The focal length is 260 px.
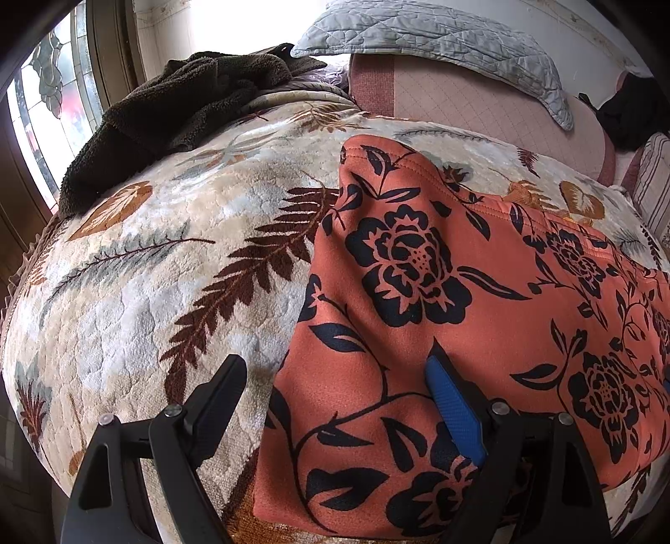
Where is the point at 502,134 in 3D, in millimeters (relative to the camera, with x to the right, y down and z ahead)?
(387, -353, 417)

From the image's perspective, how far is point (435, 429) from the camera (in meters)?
0.080

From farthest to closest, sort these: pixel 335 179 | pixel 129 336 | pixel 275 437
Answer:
pixel 335 179 > pixel 129 336 > pixel 275 437

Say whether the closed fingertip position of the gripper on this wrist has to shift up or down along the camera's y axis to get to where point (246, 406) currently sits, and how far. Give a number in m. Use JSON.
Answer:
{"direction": "down", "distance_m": 0.023}

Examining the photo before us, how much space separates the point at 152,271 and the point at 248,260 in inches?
3.33

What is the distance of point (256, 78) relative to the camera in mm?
408

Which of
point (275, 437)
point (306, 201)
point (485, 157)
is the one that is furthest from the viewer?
point (485, 157)

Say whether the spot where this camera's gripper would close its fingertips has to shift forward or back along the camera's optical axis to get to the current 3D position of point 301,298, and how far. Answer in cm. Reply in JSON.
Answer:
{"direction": "forward", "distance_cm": 2.8}

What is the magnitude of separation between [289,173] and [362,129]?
0.199 metres

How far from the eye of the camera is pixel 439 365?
9.5 cm

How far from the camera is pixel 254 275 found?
162mm

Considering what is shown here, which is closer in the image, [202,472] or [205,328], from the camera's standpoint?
[202,472]

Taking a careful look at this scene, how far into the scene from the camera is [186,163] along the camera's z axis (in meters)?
0.290

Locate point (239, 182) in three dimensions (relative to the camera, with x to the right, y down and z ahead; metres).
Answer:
(-0.087, -0.097, 0.211)

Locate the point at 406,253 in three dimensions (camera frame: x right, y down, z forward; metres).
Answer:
(0.040, -0.019, 0.138)

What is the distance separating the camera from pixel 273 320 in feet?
0.477

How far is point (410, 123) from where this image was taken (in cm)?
39.2

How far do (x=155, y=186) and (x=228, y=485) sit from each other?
0.336 m

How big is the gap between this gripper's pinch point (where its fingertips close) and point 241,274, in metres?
0.081

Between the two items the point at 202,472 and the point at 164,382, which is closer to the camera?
the point at 202,472

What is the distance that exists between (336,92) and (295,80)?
109 mm

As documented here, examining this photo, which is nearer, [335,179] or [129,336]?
[129,336]

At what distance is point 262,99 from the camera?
0.398 meters

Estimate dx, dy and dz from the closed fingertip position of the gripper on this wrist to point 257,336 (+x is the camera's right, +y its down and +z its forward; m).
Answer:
(-0.042, -0.008, 0.006)

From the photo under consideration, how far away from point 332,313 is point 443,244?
87 mm

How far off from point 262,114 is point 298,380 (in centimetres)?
49.1

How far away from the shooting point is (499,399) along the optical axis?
8.8cm
